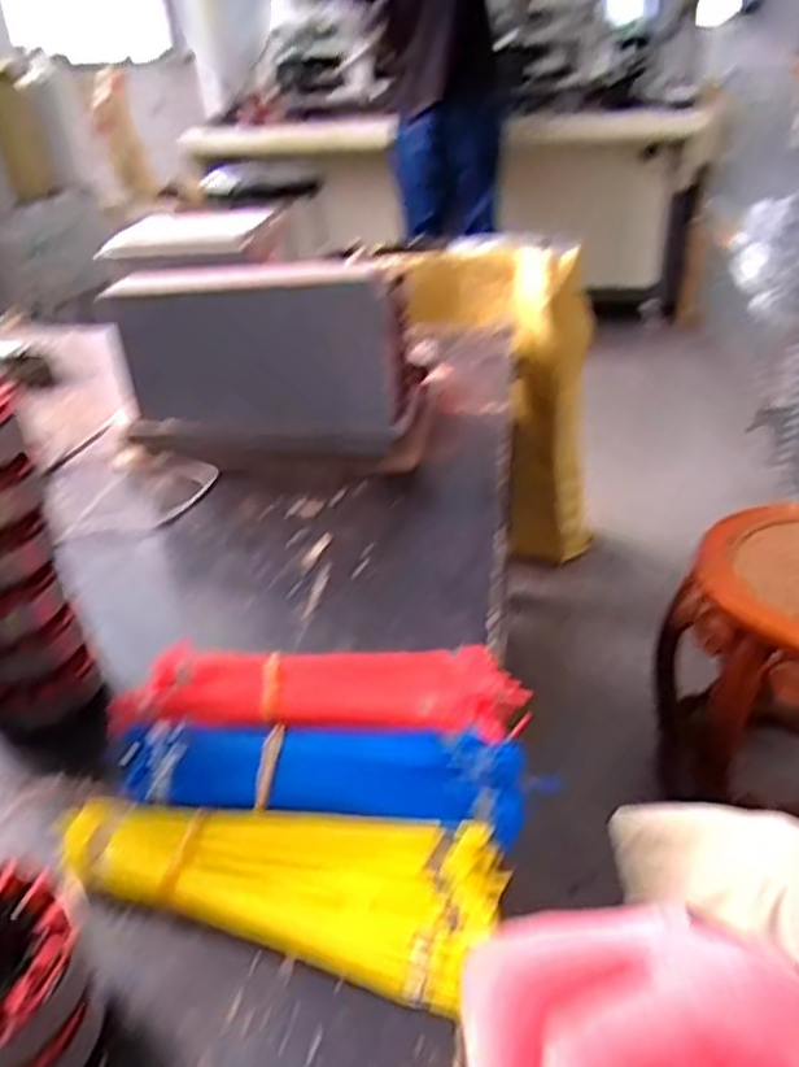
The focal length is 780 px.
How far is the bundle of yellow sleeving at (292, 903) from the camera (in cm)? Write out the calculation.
Edges: (72, 812), (494, 929)
Real size ~ 24.6 cm
Size in the image = sqrt((494 - 72)**2 + (929 - 812)**2) = 438 px
Depth = focal length * real size / size in the image = 780 * 24.6 / 438 = 43.8 cm
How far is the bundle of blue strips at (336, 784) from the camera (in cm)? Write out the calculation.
Edges: (121, 734), (556, 790)
Real size ~ 27.3 cm
Size in the image = sqrt((556 - 121)**2 + (790 - 734)**2) = 439 px
Depth = focal length * real size / size in the image = 780 * 27.3 / 439 = 48.5 cm
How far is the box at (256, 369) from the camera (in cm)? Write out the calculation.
Edges: (123, 353), (405, 353)
Real size ~ 30.3 cm
Size in the image = 405 - 123 = 282 px
Depth = focal length * real size / size in the image = 780 * 30.3 / 282 = 83.8 cm
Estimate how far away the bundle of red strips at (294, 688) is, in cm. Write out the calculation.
Edges: (120, 696), (529, 704)
Real size ~ 28.8 cm
Size in the image = sqrt((529 - 120)**2 + (704 - 696)**2) = 409 px
Depth = focal length * real size / size in the image = 780 * 28.8 / 409 = 54.9 cm
